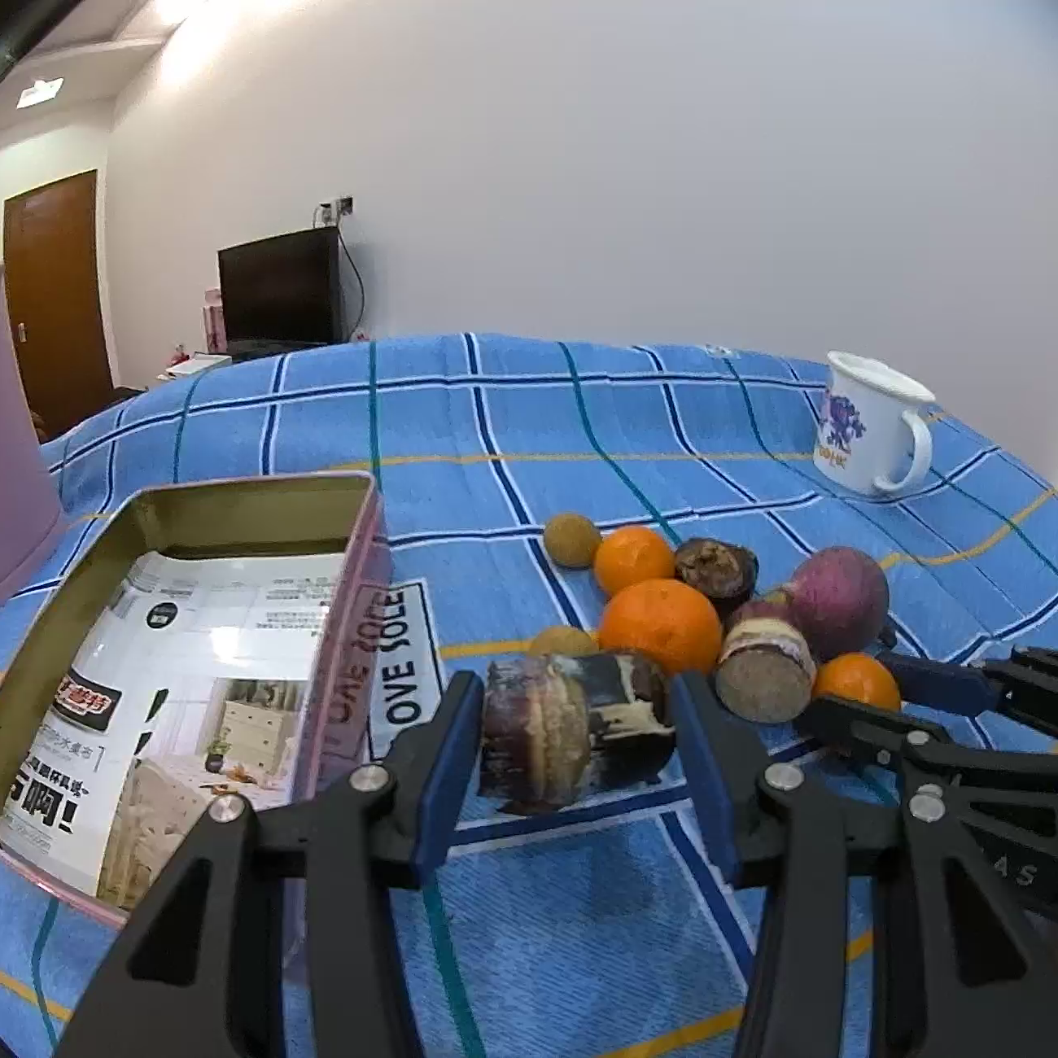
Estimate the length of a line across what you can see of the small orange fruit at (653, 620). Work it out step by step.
Real span ≈ 4.4 cm
Endpoints: (608, 603), (720, 646)
Span in pixels = √((720 − 608)² + (646 − 603)²) = 120 px
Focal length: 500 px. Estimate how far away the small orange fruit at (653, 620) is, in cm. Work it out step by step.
Distance = focal length × real span / span in pixels = 500 × 4.4 / 120 = 18.3 cm
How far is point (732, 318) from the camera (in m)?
1.12
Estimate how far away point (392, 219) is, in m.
1.27
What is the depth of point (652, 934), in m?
0.11
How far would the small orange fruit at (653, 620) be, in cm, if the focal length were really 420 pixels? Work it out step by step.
Distance = focal length × real span / span in pixels = 420 × 4.4 / 120 = 15.4 cm
